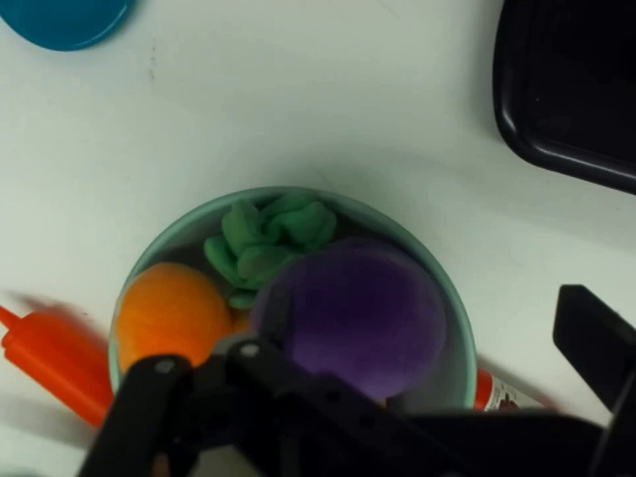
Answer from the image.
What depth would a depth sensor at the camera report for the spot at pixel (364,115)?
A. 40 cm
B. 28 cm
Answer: B.
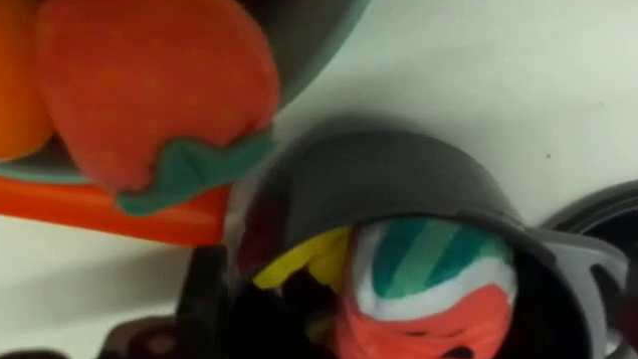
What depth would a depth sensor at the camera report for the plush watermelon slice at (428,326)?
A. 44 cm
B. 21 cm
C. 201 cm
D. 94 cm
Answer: B.
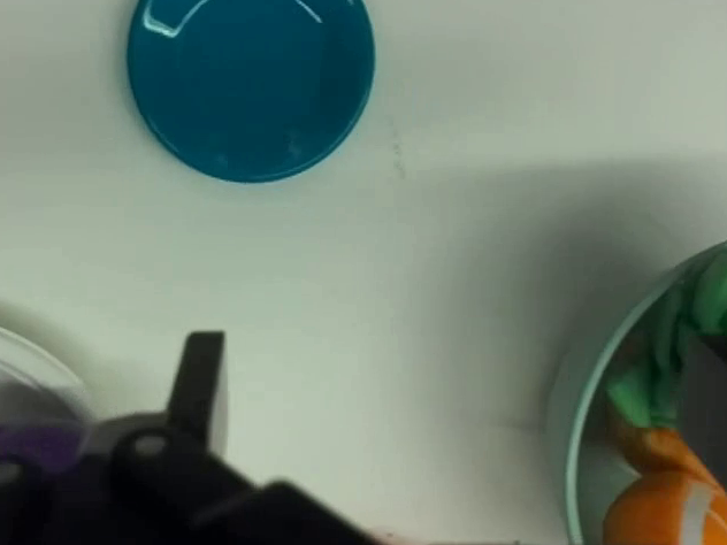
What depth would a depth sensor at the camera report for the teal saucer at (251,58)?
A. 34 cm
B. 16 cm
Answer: A.
